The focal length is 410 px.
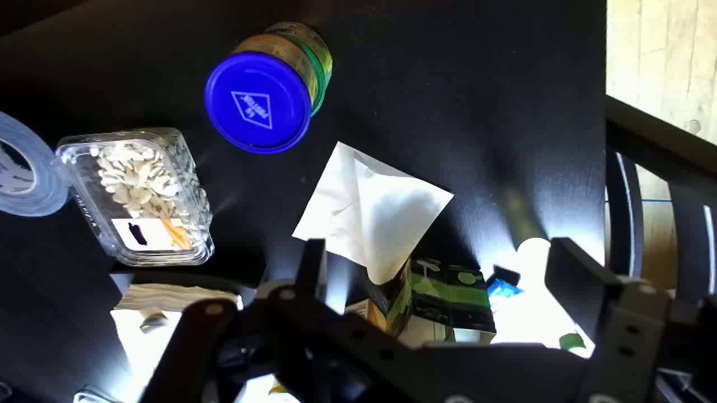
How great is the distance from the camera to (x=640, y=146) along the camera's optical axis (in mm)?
448

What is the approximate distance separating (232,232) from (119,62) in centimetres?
25.0

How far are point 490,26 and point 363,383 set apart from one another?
407mm

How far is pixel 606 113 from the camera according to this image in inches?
18.55

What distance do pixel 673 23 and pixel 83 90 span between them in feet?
4.784

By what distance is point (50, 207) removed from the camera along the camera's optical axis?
52.1 cm

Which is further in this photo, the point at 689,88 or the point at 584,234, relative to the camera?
the point at 689,88

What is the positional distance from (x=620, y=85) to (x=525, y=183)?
3.470 feet

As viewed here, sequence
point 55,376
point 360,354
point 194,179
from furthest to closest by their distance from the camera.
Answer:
point 55,376 → point 194,179 → point 360,354

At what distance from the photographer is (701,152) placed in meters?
0.406

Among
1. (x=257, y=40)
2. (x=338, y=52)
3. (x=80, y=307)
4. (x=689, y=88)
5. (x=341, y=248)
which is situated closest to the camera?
(x=257, y=40)

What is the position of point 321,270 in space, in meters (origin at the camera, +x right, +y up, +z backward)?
(-0.013, -0.022, -0.135)

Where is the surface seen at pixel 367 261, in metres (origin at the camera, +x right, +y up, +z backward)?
(0.009, -0.079, -0.558)

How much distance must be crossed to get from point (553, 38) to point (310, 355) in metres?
0.419

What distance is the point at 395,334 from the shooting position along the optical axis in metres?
0.534

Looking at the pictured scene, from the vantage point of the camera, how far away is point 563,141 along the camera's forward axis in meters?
0.466

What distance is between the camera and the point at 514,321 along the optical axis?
0.641 meters

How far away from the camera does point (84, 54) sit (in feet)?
1.498

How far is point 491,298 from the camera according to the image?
0.587m

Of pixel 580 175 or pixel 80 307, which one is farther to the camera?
pixel 80 307

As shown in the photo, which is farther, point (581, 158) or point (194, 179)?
point (194, 179)

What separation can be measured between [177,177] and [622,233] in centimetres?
56.1

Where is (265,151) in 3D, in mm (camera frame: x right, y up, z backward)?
(-87, 47, -375)
